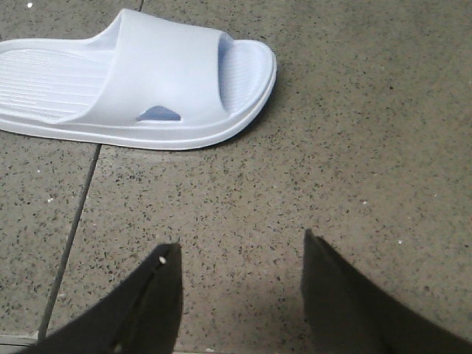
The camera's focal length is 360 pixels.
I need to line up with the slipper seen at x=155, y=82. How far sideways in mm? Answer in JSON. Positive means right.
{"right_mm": -59}
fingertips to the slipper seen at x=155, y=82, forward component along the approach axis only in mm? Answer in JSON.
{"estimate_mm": 159}
